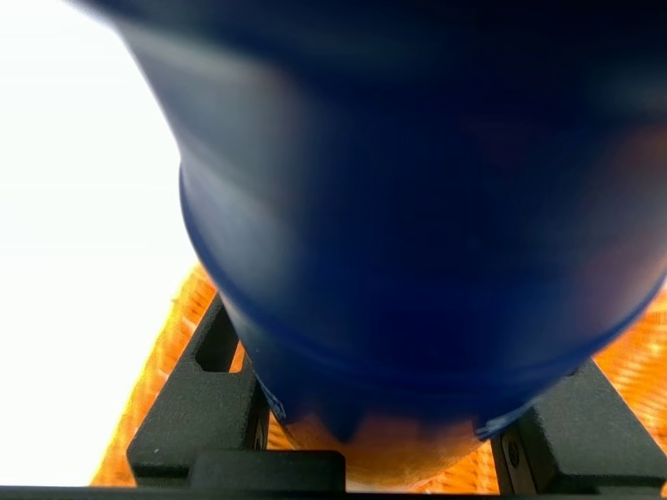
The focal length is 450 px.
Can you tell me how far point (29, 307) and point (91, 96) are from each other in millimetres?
233

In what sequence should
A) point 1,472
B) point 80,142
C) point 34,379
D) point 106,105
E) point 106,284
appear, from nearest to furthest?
1. point 106,105
2. point 80,142
3. point 1,472
4. point 34,379
5. point 106,284

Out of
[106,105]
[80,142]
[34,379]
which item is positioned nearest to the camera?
[106,105]

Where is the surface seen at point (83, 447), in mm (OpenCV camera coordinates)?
(-157, 124, 278)

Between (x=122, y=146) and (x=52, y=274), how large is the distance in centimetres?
18.7

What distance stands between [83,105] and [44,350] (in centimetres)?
21.3

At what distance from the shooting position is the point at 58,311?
340mm

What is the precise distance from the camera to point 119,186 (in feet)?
0.795

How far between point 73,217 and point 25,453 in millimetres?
153

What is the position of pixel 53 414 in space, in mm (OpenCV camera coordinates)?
(-185, 109, 293)

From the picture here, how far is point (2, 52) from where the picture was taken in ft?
0.566

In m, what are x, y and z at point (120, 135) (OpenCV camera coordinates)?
(-0.099, -0.053, 0.207)

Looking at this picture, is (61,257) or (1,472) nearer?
(1,472)

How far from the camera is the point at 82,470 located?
0.270m

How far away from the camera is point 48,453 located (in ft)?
0.910

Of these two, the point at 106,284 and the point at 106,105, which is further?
the point at 106,284

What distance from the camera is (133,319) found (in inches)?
13.03

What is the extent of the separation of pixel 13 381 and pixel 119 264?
109 mm

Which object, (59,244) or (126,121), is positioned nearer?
(126,121)

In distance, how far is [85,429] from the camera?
285 millimetres

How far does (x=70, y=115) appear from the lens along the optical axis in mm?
199

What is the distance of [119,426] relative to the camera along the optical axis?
0.627ft

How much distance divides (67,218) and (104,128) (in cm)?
9.9
